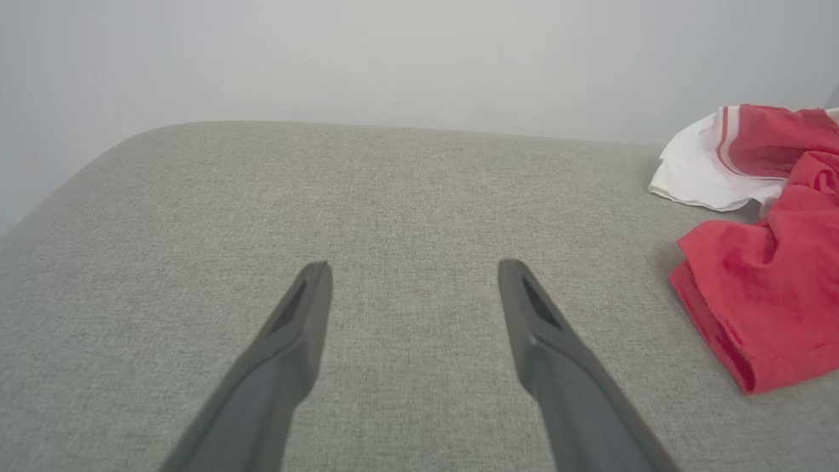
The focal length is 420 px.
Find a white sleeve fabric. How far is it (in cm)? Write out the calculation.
Location: (693, 179)
Edge pixels: (672, 138), (738, 207)
Size in the image = √((738 - 672)² + (207 - 138)²) = 95 px
Real size ≈ 8.0 cm
Depth = focal length · real size / size in the image = 420 · 8.0 / 95 = 35.4 cm
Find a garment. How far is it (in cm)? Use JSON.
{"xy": [803, 284], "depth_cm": 23.9}
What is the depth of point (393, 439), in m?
0.185
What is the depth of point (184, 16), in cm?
55.4
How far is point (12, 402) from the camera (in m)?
0.190
